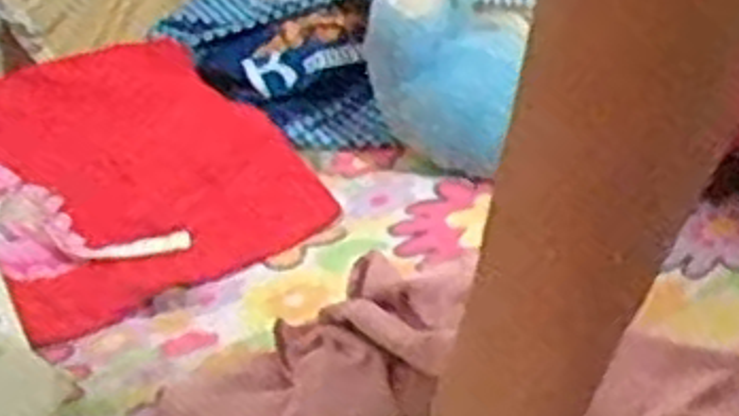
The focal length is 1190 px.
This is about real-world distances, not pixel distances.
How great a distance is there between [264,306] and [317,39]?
0.336 meters

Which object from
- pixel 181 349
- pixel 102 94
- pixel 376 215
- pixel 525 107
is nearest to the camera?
pixel 525 107

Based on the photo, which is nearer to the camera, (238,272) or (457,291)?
(457,291)

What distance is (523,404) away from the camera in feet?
1.083

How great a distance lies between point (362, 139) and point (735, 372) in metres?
0.445

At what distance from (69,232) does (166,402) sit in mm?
233

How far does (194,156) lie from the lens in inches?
36.01

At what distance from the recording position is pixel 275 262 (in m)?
0.821

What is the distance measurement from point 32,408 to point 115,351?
166 mm

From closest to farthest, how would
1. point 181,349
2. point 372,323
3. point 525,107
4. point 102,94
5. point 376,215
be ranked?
point 525,107
point 372,323
point 181,349
point 376,215
point 102,94

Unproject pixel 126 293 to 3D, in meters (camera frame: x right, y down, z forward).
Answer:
(-0.158, 0.056, 0.795)

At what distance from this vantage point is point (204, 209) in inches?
33.62

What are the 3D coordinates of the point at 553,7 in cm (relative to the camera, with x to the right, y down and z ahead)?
(5.1, -5.6, 33.1)

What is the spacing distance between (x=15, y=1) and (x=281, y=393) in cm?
56.6

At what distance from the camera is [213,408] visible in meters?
0.655

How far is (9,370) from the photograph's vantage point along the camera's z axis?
611 millimetres

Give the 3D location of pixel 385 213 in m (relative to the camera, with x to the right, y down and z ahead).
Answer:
(0.012, 0.004, 0.865)

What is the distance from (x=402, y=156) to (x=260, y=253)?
0.555 ft

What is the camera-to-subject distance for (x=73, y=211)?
872 millimetres

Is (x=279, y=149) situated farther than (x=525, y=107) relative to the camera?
Yes

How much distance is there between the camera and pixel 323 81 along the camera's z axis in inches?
39.82

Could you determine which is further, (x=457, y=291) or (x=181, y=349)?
(x=181, y=349)

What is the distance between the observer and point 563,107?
33.7 centimetres
